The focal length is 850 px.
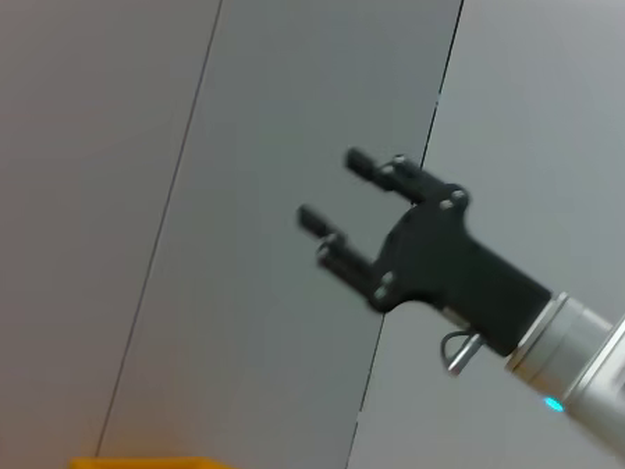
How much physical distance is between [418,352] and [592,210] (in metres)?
0.238

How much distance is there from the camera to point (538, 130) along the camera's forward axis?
0.915 m

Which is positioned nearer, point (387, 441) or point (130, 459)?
point (130, 459)

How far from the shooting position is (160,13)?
0.571 metres

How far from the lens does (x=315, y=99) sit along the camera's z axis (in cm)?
75.2

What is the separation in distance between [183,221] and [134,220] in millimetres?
50

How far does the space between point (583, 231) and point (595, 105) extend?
0.447 ft

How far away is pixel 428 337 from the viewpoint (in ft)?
3.027

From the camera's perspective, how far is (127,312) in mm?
585

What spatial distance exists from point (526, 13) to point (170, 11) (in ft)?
1.664

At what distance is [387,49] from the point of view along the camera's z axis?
854 mm

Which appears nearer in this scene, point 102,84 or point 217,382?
point 102,84

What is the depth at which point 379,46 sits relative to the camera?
33.00 inches

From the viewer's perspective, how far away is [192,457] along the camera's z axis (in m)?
0.674

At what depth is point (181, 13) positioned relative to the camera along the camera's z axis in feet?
1.932

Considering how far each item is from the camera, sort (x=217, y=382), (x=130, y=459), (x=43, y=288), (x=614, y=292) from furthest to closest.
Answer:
(x=614, y=292) > (x=217, y=382) > (x=130, y=459) > (x=43, y=288)

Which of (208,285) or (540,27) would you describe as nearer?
(208,285)

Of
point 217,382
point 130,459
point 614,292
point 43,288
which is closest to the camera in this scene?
point 43,288

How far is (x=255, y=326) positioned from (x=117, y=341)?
0.548 ft

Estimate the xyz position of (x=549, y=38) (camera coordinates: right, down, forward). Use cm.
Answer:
(25.8, -21.4, 93.0)

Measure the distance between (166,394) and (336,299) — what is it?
0.254m

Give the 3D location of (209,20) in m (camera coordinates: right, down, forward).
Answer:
(-0.073, -0.153, 0.614)

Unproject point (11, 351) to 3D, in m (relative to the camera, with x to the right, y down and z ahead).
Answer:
(-0.176, 0.069, 0.506)
